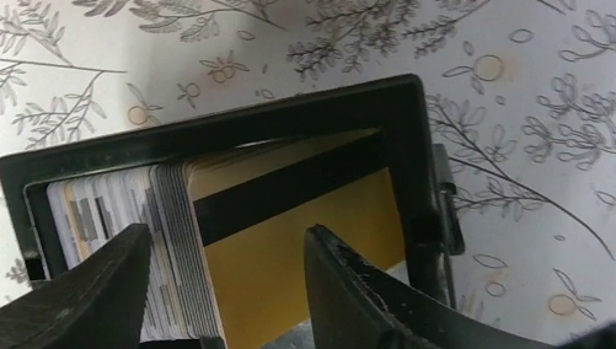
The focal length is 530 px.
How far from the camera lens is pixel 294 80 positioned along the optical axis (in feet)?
0.661

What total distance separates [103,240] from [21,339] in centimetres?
8.3

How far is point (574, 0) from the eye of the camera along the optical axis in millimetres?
181

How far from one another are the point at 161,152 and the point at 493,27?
12.0cm

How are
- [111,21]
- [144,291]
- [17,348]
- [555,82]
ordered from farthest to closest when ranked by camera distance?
[111,21] > [555,82] > [144,291] > [17,348]

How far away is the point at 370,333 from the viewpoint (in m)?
0.081

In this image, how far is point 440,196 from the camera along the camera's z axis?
13.3 centimetres

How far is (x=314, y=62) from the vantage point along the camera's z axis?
198mm

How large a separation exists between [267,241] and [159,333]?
0.142 ft

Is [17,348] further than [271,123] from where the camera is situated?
No

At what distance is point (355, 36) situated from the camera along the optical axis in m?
0.194

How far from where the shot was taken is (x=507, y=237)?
0.203 metres

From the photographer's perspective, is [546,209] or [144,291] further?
[546,209]

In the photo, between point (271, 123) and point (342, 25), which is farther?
point (342, 25)

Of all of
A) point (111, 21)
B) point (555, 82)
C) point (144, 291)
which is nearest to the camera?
point (144, 291)

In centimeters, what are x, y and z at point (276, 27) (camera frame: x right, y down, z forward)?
(-1.2, -5.5, 19.8)

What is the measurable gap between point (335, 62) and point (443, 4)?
0.041m

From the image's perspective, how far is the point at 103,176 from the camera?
14.0cm

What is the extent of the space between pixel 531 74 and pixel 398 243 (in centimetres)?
8.6

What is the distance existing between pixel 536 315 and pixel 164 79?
0.549 feet

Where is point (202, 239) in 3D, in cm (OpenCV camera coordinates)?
(-2.7, 1.7, 13.5)

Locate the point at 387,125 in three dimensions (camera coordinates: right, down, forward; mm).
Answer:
(18, -12, 130)

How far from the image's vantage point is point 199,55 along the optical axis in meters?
0.205
